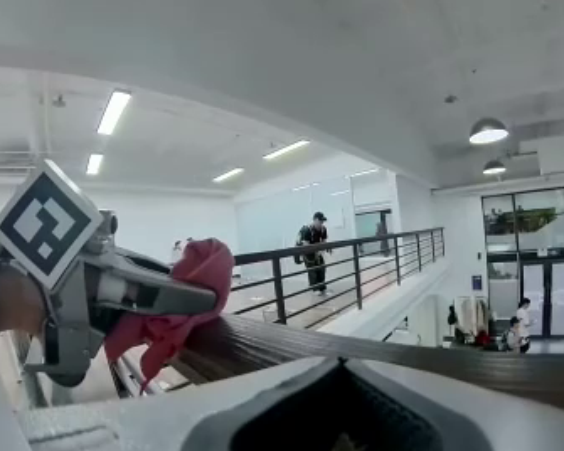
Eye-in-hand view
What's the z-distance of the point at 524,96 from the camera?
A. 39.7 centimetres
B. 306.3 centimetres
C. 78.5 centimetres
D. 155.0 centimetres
B
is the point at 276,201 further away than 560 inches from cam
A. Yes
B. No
B
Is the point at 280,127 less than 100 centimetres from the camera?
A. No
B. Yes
A
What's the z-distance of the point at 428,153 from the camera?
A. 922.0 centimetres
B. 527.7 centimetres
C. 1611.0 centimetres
B
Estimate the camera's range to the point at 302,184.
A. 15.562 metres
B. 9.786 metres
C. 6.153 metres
C
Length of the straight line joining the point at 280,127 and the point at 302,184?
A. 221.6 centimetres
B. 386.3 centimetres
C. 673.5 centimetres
B
